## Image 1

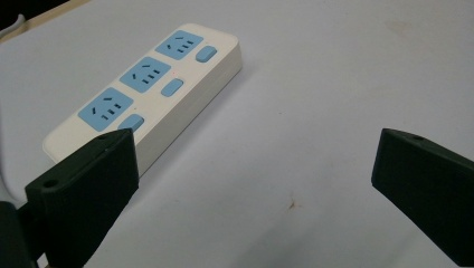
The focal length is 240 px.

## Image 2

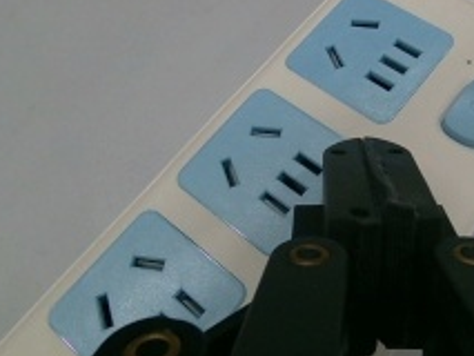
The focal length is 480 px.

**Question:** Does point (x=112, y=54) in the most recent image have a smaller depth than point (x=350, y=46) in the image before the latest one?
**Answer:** Yes

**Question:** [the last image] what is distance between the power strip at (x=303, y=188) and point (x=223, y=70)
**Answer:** 2.9 in

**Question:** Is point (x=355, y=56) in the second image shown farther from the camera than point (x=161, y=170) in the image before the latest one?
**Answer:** No

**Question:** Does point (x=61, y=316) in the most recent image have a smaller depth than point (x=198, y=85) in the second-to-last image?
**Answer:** Yes

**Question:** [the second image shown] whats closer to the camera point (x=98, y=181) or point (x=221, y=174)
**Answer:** Point (x=221, y=174)

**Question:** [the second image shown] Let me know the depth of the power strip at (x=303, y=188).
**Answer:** 4.5 in

